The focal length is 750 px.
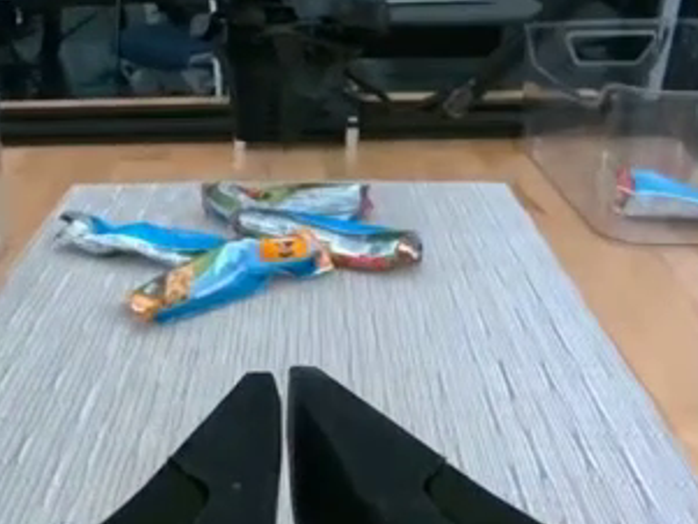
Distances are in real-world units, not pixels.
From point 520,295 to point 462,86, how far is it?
316mm

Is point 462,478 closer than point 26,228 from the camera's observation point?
Yes

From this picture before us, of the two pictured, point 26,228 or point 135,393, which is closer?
point 135,393

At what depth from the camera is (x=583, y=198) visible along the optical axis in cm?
58.2

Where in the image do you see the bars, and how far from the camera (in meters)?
(235, 251), 0.449 meters

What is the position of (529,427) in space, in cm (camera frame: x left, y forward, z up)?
(-7.9, 35.6, -7.5)

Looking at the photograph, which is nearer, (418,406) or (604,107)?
(418,406)

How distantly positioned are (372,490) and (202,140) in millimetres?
699

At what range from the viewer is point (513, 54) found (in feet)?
2.273

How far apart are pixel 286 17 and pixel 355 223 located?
0.146 m

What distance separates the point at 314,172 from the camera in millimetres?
657

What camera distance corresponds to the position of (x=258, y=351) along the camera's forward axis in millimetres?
399

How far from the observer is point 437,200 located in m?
0.605

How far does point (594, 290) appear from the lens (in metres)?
0.482

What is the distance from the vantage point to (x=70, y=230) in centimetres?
49.4

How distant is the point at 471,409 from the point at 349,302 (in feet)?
0.370

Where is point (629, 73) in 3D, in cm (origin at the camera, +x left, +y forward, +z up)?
(-22.4, 66.3, 15.5)

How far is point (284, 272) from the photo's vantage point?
0.468m
